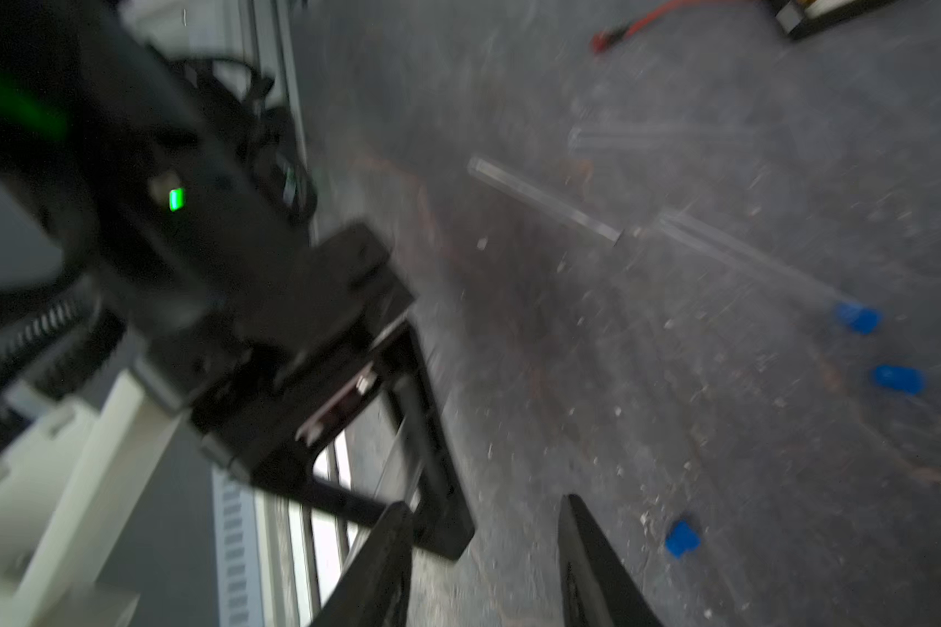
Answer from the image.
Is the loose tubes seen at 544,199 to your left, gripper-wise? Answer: No
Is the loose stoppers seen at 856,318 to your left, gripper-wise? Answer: No
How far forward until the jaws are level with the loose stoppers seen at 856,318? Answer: About 18.3 centimetres
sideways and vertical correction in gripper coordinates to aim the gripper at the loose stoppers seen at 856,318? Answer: 27.4 centimetres to the right / 3.2 centimetres down
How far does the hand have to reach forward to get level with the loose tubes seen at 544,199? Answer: About 28.3 centimetres
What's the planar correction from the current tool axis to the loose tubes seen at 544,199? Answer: 5.6 centimetres to the right / 3.0 centimetres up
